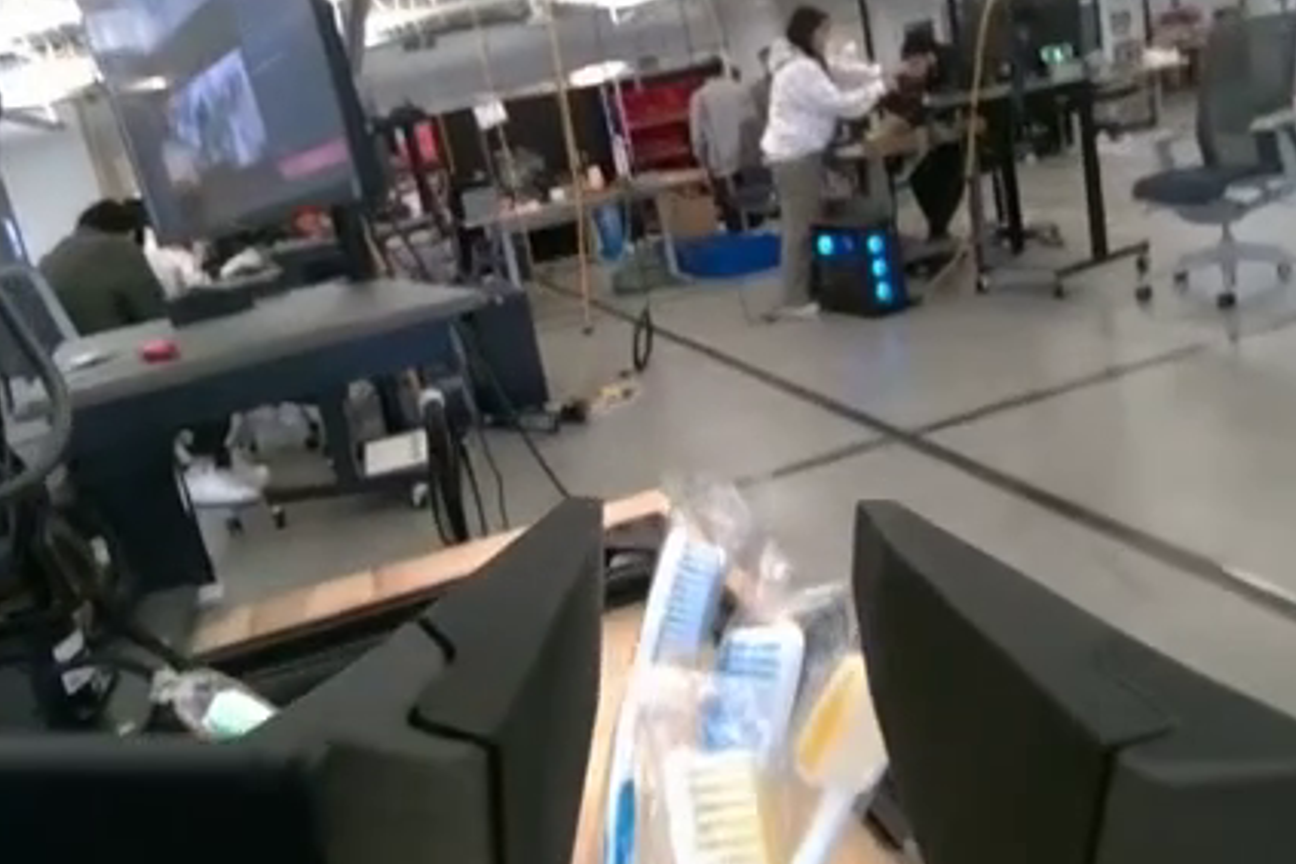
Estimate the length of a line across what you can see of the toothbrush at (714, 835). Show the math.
True size ≈ 1.7 cm
Opposite edges: (673, 841), (776, 828)
Apparent size = √((776 - 673)² + (841 - 828)²) = 104 px
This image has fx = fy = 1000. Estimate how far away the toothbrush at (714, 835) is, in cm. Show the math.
Distance from the camera = focal length × true size / apparent size = 1000 × 1.7 / 104 = 16.3 cm
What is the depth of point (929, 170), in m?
5.147
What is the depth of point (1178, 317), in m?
3.908
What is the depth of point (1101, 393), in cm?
325.9
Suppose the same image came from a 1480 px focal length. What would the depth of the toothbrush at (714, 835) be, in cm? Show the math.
Distance from the camera = focal length × true size / apparent size = 1480 × 1.7 / 104 = 24.2 cm
